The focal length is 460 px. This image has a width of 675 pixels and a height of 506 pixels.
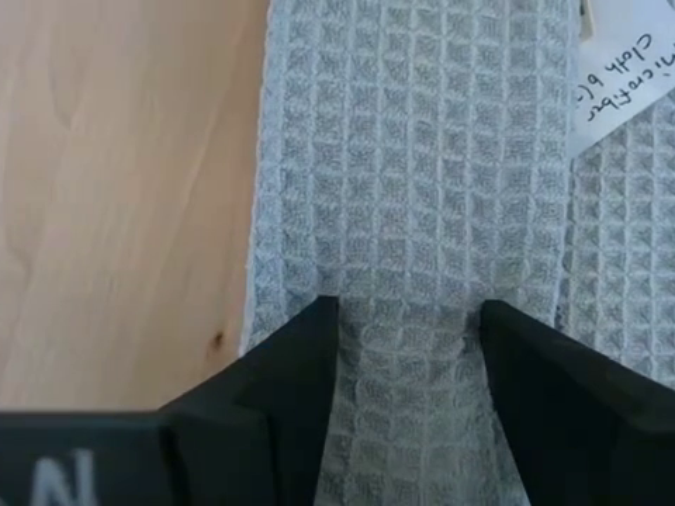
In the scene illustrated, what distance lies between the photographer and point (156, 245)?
0.369 ft

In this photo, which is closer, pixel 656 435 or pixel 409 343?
pixel 656 435

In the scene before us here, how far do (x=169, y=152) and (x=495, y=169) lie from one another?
0.262 feet

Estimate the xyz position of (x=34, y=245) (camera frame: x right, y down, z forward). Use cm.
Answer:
(-7.2, -0.2, 11.2)

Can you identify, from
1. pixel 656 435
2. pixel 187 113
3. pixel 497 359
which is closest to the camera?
pixel 656 435

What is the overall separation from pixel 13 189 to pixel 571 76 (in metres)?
0.139

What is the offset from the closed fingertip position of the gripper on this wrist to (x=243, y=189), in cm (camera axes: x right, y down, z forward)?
(-4.0, -3.5, 0.6)

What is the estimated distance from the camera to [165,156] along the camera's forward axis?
0.377 feet

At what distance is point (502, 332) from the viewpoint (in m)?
0.089

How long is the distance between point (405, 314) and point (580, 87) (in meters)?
0.078

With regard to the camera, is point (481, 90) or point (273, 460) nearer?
point (273, 460)

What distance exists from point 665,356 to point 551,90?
0.241 feet

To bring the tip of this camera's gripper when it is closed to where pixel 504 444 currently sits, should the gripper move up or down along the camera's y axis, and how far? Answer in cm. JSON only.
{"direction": "down", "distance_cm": 2.7}

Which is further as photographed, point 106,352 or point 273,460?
point 106,352

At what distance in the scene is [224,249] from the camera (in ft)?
0.370

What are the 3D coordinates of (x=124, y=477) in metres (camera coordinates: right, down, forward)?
(-0.016, 0.017, 0.035)

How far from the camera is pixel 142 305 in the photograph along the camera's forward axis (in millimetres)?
111

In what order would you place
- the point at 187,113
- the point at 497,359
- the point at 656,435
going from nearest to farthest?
the point at 656,435 < the point at 497,359 < the point at 187,113

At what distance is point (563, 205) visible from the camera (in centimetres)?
10.7

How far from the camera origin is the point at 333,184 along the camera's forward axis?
0.106 meters

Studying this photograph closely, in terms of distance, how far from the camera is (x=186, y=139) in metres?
0.116

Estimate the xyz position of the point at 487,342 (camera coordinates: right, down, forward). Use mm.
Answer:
(33, 20, 98)

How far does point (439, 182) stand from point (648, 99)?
67mm

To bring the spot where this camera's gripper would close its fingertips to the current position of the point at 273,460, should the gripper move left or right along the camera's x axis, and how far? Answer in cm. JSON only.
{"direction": "left", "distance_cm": 2.6}

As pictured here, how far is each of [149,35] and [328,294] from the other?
3.18 inches

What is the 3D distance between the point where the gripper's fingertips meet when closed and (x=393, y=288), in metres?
0.012

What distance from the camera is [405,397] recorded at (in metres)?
0.104
